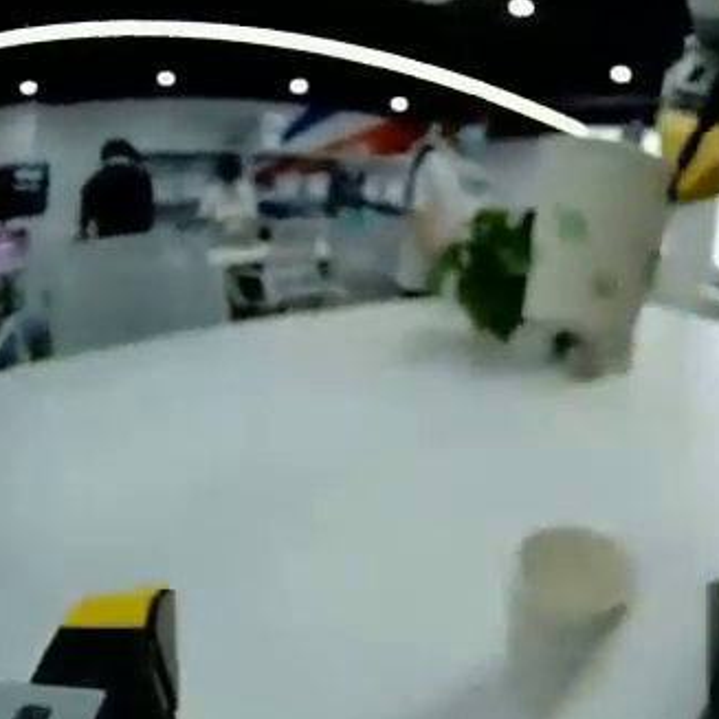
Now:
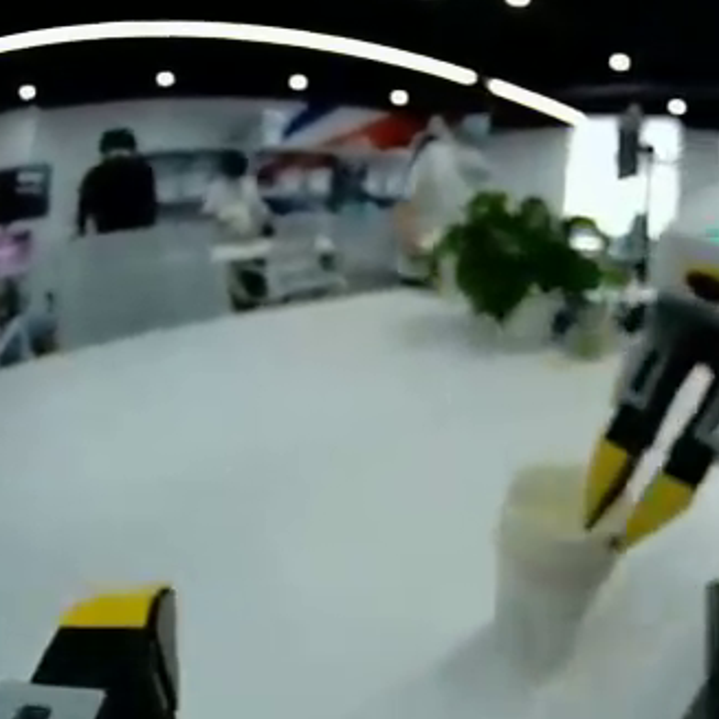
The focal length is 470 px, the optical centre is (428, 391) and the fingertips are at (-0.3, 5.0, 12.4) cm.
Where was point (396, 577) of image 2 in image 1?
[402, 603]
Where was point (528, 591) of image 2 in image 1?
[539, 627]
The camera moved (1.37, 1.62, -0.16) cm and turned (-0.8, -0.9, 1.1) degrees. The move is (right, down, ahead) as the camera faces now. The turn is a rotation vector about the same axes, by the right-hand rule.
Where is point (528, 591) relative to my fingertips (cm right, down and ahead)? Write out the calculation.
Match in image 1: (539, 627)
Lens distortion: too large to triangulate
Estimated depth: about 23.9 cm
Right of the camera: about 5.5 cm
Down from the camera: about 11.0 cm
From the fingertips = (right, down, depth) - fingertips = (5.5, 11.0, 23.9) - (-0.3, 5.0, 12.4) = (5.8, 6.0, 11.5) cm
Is that point where the fingertips would close? no
